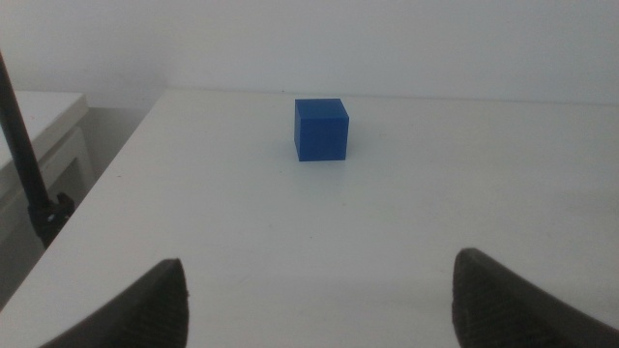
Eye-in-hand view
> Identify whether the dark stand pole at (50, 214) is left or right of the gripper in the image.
Left.
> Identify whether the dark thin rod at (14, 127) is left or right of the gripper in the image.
Left.
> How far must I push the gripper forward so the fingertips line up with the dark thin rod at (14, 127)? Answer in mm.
The dark thin rod at (14, 127) is 306 millimeters ahead.
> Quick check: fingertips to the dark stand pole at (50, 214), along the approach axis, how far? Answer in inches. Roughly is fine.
Estimated 13 inches.
